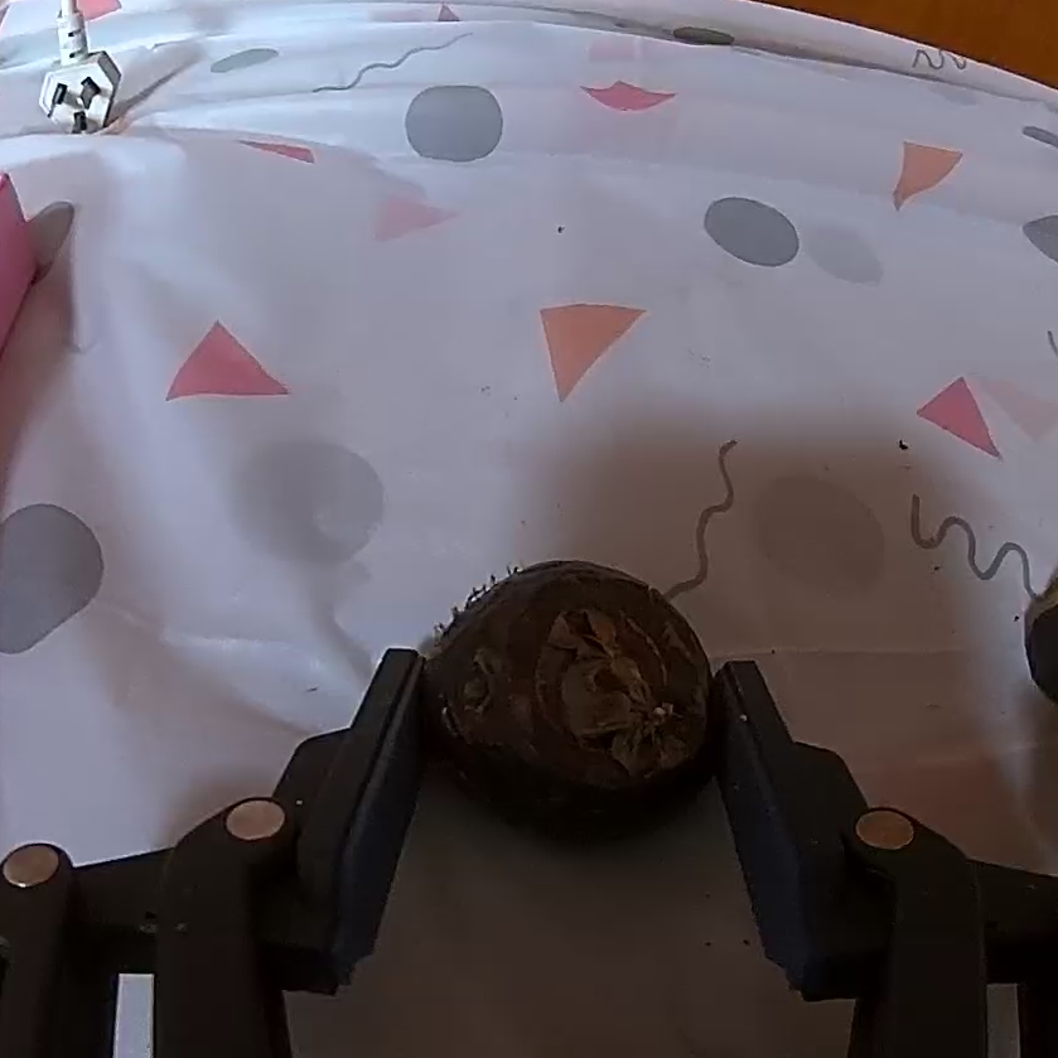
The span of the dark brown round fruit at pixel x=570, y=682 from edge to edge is 4.0 cm.
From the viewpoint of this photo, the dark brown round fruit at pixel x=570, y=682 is 10.5 cm away.
